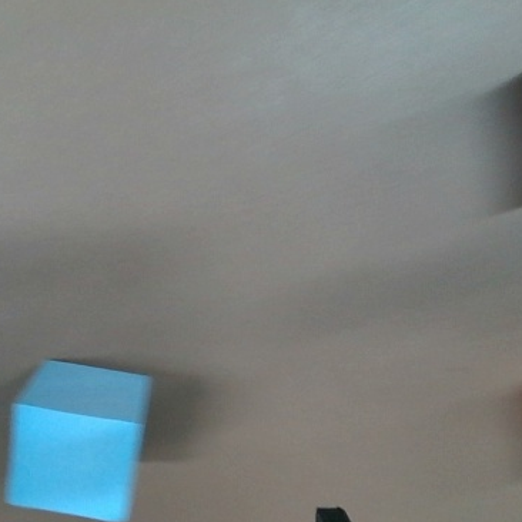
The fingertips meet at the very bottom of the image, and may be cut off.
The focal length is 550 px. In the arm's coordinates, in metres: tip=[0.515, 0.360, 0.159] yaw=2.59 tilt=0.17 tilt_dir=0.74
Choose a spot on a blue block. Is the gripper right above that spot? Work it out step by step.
Blue block: pixel (77, 412)
Where the gripper would land: (181, 344)
Offset right in the image ~ -0.043 m
Offset up in the image ~ -0.006 m
Image right, in the arm's axes = (cos(yaw), sin(yaw)) = (cos(2.59), sin(2.59)) = (-0.852, 0.524)
Image up, in the arm's axes = (-sin(yaw), cos(yaw)) = (-0.524, -0.852)
Move = offset right * image right + offset up * image up = -0.043 * (-0.852, 0.524) + (-0.006) * (-0.524, -0.852) = (0.040, -0.017) m
Target = tip + move = (0.515, 0.360) + (0.040, -0.017) = (0.555, 0.343) m
Length of the move = sqrt(0.040**2 + (-0.017)**2) = 0.043 m
Lined up (within 0.02 m)? 0.043 >= 0.02, so no
